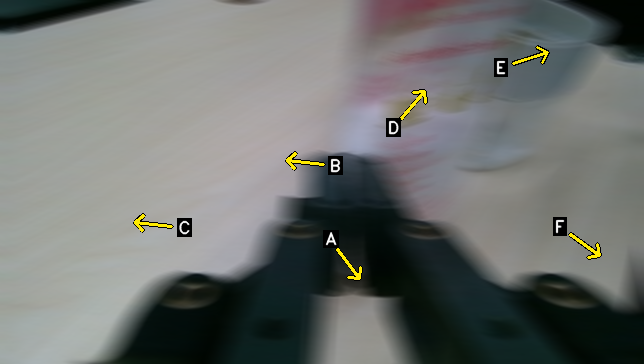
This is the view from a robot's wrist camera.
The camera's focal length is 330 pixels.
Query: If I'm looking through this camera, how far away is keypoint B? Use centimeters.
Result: 25.6 centimeters or so.
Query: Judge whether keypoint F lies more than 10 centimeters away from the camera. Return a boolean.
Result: True
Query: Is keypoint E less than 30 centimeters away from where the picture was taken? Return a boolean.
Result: True
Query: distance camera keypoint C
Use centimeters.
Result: Depth: 21.1 centimeters.
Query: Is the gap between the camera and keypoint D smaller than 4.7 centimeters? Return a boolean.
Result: False
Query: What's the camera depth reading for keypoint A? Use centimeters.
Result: 8.9 centimeters or so.
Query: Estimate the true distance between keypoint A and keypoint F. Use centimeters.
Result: 21.0 centimeters or so.
